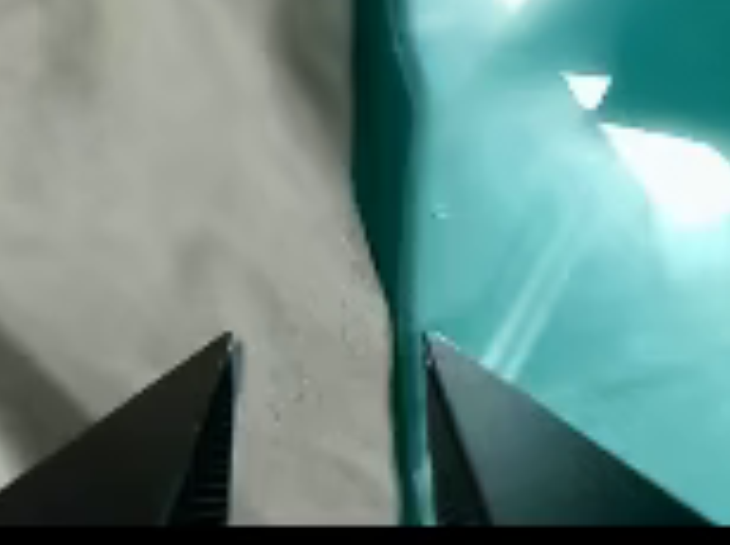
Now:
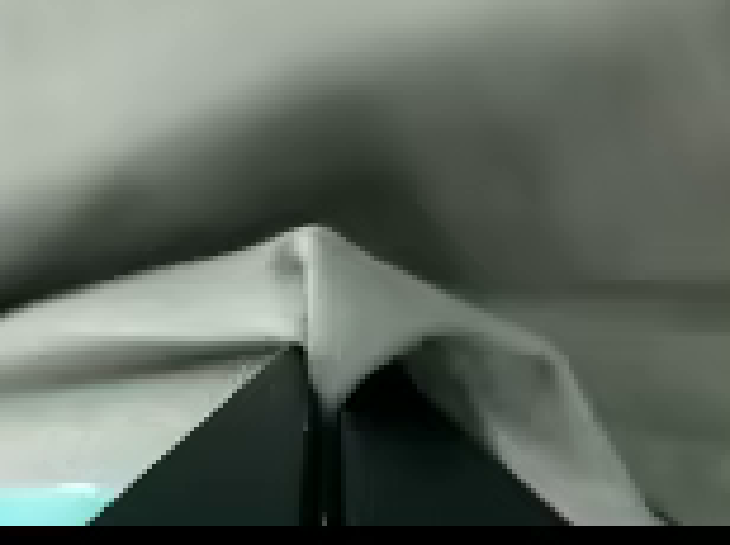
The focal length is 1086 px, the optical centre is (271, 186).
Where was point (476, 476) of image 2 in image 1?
on the gripper
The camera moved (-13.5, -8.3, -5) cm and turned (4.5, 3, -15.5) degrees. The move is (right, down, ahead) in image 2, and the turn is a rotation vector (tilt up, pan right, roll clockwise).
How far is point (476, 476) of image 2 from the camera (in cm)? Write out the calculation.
Match in image 1: it moves with the camera, so can't triangulate
Depth by eye ≈ 11.4 cm
